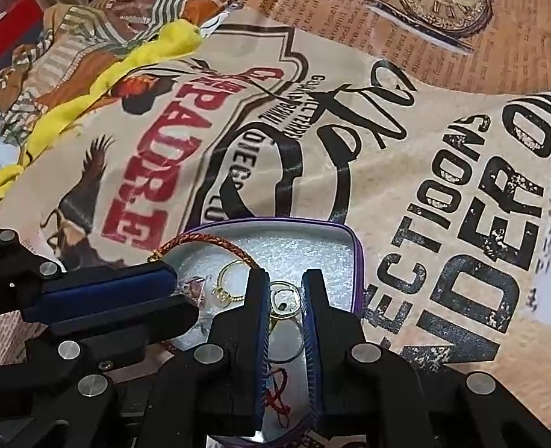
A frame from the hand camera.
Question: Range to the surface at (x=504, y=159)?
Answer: The estimated depth of the surface at (x=504, y=159) from the camera is 18 centimetres.

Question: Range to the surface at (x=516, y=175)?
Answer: The estimated depth of the surface at (x=516, y=175) from the camera is 17 centimetres.

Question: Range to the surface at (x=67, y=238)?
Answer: The estimated depth of the surface at (x=67, y=238) from the camera is 20 centimetres.

